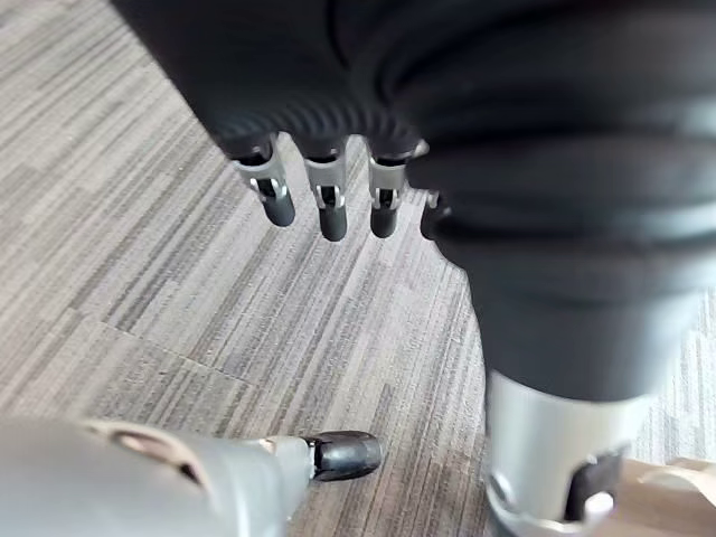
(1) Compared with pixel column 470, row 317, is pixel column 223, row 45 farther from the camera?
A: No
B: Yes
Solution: A
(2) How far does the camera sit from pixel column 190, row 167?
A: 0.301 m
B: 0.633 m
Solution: B
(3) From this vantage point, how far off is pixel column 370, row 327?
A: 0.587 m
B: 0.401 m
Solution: A
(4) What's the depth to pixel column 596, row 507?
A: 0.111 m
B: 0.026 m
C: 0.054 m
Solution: A
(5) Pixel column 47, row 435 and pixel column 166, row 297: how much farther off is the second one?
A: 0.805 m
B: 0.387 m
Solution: B
